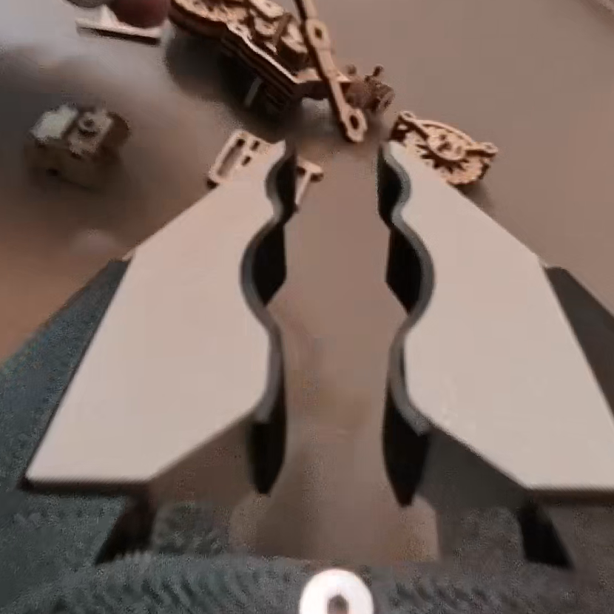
Am I right that the point at (x=92, y=74) is closer to the camera than the point at (x=588, y=157), or not? Yes or no?

Yes

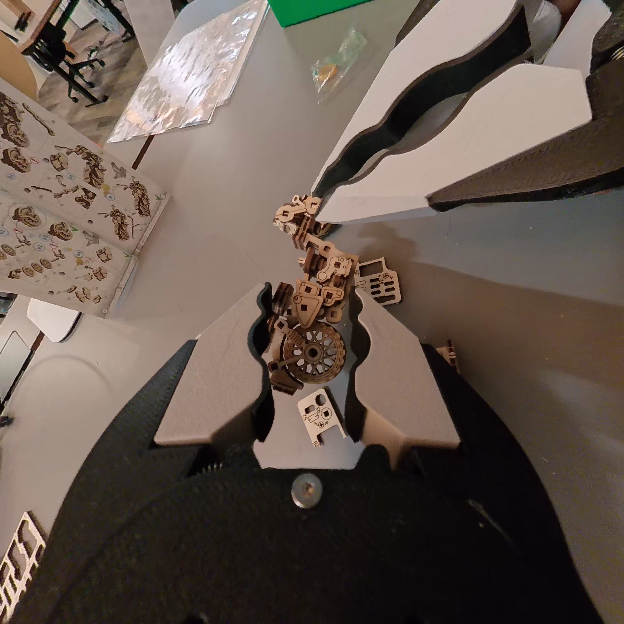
Am I right that the point at (x=78, y=39) is closer to the camera than the point at (x=297, y=305), or not? Yes or no?

No

